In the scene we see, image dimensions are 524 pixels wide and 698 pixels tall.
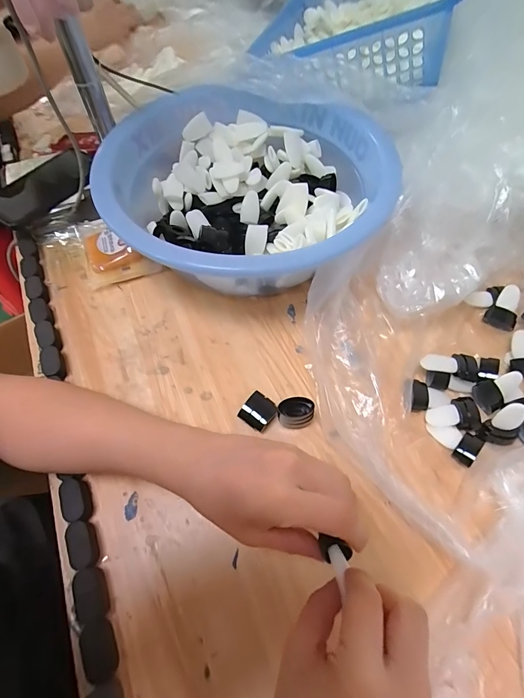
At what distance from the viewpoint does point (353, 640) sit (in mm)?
168

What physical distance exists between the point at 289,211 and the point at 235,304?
0.144 meters

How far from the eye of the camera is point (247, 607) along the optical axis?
0.277 m

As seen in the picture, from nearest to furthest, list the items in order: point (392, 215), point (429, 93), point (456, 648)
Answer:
point (456, 648), point (392, 215), point (429, 93)

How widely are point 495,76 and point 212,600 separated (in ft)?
2.111

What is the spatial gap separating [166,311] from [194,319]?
0.126 feet

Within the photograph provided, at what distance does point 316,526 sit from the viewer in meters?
0.192

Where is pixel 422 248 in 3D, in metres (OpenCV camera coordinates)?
(0.180, -0.112, 0.389)

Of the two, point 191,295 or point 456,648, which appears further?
point 191,295

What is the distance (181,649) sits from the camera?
268 millimetres

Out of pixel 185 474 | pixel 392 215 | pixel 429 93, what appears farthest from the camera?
pixel 429 93

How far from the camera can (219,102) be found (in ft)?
1.625

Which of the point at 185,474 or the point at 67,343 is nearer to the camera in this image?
the point at 185,474

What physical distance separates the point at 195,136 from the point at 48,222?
24.0cm

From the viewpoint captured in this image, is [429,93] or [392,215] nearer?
[392,215]

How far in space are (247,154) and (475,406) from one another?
1.479 ft

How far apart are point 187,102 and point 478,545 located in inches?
23.95

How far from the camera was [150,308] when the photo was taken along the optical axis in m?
0.434

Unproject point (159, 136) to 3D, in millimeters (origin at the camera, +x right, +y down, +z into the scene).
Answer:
(-141, -292, 477)

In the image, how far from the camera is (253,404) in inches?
13.98

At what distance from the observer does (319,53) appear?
0.449 metres

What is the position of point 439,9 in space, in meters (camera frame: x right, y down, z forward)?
(0.202, -0.386, 0.395)

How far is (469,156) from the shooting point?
434 mm
